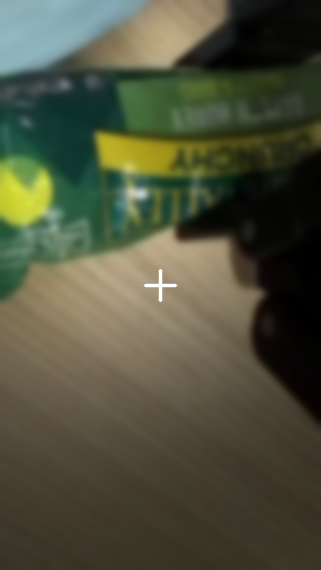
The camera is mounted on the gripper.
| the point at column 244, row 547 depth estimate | 254 millimetres |
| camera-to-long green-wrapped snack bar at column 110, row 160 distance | 127 millimetres |
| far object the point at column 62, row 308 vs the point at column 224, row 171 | the point at column 62, row 308 |
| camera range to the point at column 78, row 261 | 218 millimetres |
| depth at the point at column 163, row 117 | 132 millimetres |
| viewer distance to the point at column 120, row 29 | 220 millimetres |
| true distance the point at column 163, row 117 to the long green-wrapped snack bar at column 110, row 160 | 16 millimetres |
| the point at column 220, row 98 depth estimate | 138 millimetres |
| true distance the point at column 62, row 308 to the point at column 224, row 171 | 97 millimetres |
